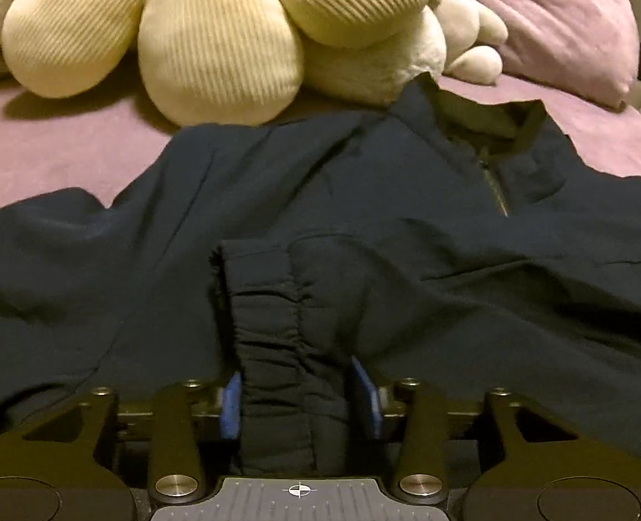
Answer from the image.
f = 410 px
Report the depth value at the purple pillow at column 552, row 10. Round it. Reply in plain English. The purple pillow at column 552, row 10 is at a depth of 0.51 metres.
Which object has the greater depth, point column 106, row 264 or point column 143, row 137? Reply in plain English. Measured from the camera, the farther of point column 106, row 264 and point column 143, row 137 is point column 143, row 137.
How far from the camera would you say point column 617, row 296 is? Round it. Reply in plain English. The camera sees point column 617, row 296 at a depth of 0.16 metres.
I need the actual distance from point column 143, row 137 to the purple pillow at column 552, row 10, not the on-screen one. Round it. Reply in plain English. The 3D distance between point column 143, row 137 and the purple pillow at column 552, row 10 comes to 0.64 metres.
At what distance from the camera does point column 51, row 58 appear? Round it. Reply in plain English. Point column 51, row 58 is at a depth of 0.30 metres.
